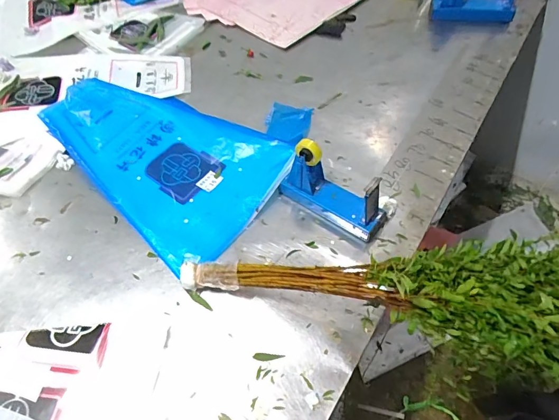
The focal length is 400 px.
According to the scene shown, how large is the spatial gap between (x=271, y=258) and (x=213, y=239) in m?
0.111

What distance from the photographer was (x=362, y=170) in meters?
0.804

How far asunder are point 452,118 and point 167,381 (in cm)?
77.4

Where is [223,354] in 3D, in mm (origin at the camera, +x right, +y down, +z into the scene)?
(-86, 223, 613)

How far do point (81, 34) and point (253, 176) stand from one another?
0.726 m

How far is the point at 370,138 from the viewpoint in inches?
33.18

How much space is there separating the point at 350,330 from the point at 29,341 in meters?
0.505

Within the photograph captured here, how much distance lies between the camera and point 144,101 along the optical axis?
2.999 ft

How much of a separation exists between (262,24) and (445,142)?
0.580 m

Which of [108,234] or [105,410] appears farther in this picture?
[108,234]

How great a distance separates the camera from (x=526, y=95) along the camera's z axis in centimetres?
143.3

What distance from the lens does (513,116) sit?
1.497 metres

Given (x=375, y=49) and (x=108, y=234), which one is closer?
(x=108, y=234)

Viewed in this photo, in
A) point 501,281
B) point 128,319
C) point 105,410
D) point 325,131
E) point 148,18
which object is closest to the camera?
point 501,281

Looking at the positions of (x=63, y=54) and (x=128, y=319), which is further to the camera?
(x=63, y=54)

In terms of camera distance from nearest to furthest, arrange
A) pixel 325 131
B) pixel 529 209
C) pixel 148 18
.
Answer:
pixel 325 131
pixel 148 18
pixel 529 209

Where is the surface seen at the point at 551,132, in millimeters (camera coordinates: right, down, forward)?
(1059, -302, 1541)

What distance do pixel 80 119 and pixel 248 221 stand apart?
0.480 m

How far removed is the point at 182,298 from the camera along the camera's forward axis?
660 millimetres

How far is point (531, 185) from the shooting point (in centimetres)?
165.9

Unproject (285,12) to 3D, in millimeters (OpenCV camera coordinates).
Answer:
(15, -548, 1099)

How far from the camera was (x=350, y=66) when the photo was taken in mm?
952

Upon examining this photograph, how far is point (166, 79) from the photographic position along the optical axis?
969 mm
